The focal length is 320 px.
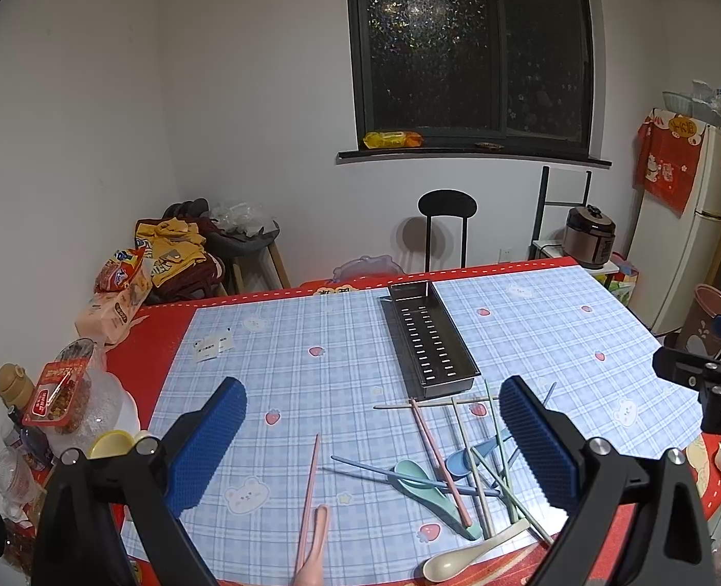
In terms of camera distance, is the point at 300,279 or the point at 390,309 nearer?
the point at 390,309

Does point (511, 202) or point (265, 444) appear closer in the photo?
point (265, 444)

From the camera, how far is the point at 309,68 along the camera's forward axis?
1.062 meters

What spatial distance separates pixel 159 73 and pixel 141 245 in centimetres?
81.9

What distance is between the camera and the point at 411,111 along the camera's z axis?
4.242 ft

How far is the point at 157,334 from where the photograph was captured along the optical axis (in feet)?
2.137

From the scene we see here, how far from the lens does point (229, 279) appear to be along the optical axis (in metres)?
1.214

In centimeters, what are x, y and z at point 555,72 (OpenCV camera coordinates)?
(106.5, -123.5, 118.7)

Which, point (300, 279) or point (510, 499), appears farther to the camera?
point (300, 279)

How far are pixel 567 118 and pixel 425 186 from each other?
1037 mm

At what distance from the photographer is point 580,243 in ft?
4.147

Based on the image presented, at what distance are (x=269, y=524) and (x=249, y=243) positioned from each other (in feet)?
3.287

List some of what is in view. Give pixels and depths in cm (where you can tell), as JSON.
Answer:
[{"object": "teal spoon", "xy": [424, 490], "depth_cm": 34.0}, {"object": "fridge", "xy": [692, 236]}, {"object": "pink chopstick", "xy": [309, 488], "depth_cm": 36.0}, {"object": "black chair", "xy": [447, 204], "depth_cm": 125.3}, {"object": "dark metal slotted tray", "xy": [427, 341], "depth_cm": 53.1}, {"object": "pink spoon", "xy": [310, 575]}]

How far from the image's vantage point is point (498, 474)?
349mm

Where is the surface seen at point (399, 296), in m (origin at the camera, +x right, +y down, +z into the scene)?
(0.083, 0.007, 0.675)

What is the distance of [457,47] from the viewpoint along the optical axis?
111.8cm

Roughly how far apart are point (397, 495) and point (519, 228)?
1.596 metres

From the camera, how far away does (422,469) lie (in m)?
0.363
